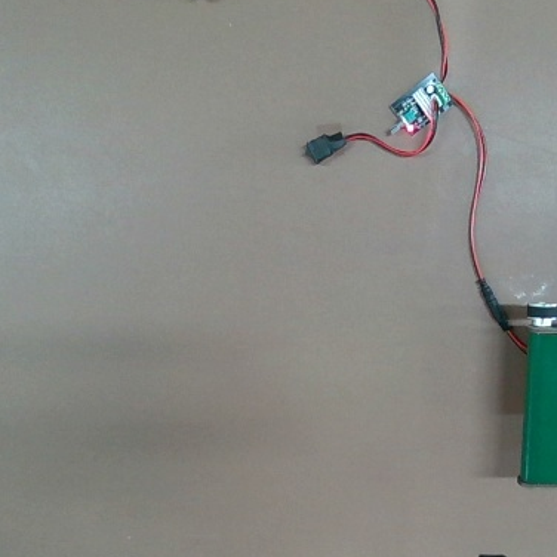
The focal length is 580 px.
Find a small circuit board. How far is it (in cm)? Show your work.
Location: (411, 110)
Edge pixels: (394, 126), (443, 87)
Span in the image = sqrt((443 - 394)^2 + (126 - 87)^2) = 63 px
True span ≈ 5.7 cm
Distance from the camera = focal length * true span / span in the image = 580 * 5.7 / 63 = 52.5 cm
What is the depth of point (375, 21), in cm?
53.8
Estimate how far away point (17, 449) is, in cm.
62.4
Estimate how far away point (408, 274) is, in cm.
58.7
